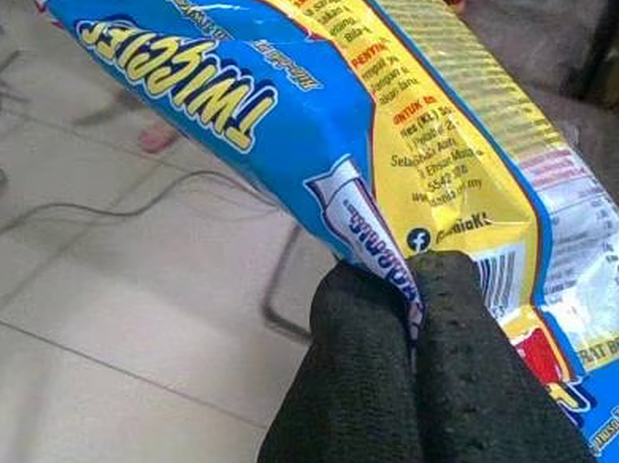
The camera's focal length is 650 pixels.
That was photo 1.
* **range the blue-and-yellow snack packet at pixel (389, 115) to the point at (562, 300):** 50 mm.
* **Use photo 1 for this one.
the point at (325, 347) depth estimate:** 72 mm.
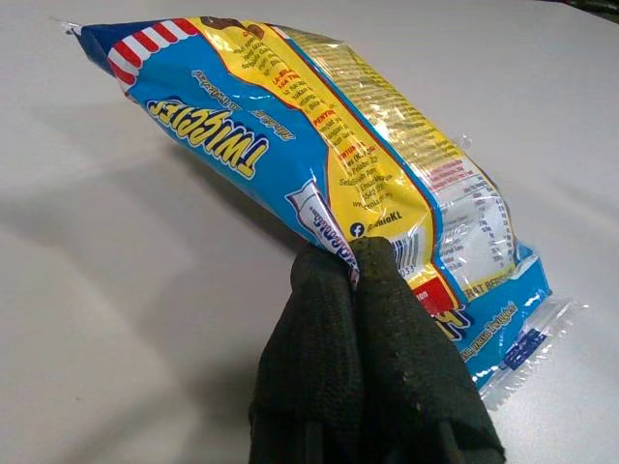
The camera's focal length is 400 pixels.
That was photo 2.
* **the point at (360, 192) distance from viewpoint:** 106 mm.
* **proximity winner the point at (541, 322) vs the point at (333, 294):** The point at (333, 294).
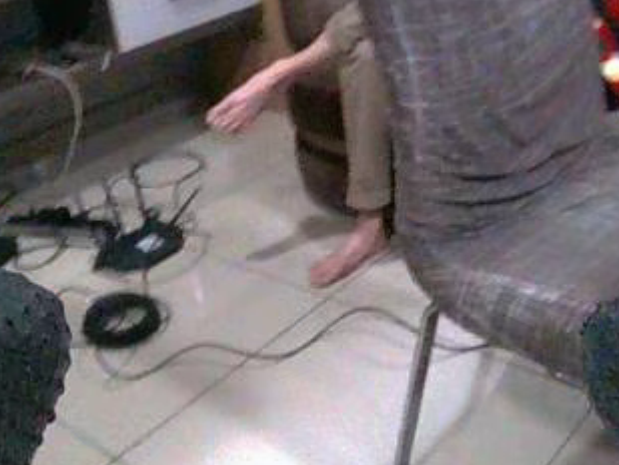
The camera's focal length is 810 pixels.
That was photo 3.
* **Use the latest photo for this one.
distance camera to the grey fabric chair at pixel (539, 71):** 967 mm.
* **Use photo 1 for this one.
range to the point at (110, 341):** 1029 mm.
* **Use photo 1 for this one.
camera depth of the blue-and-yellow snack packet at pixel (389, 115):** 111 mm.
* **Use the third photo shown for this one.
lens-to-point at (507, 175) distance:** 945 mm.
